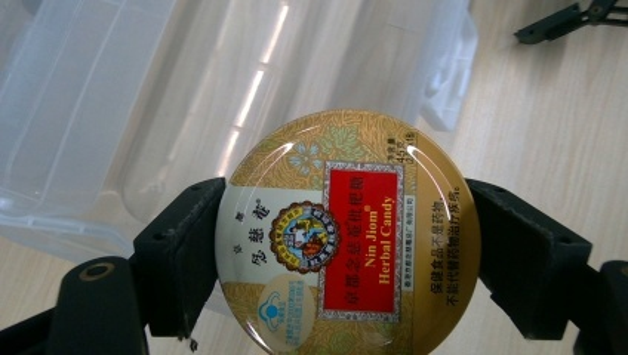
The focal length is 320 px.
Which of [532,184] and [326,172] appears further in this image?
[532,184]

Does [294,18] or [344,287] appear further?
[294,18]

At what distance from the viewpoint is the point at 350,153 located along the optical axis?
84mm

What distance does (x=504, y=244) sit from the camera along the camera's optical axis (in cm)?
8.0

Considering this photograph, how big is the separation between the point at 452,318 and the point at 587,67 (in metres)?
0.288

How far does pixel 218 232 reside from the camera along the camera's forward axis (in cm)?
8.5

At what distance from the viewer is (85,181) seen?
9.92 inches

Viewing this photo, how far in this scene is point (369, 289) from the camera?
81mm

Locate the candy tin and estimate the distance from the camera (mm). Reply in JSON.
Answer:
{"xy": [345, 235], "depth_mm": 82}

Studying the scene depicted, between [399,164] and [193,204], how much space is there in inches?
2.10

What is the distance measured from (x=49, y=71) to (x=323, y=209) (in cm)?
30.0

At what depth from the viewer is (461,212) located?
3.25 inches

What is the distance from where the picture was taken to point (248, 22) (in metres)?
0.266

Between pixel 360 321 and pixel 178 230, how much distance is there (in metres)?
0.049

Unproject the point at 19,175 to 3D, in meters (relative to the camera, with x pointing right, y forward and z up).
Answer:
(-0.233, 0.253, 0.002)

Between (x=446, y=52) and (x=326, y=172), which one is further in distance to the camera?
(x=446, y=52)

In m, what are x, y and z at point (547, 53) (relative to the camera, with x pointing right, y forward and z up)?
(0.191, 0.261, 0.102)

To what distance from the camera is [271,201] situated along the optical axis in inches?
3.26
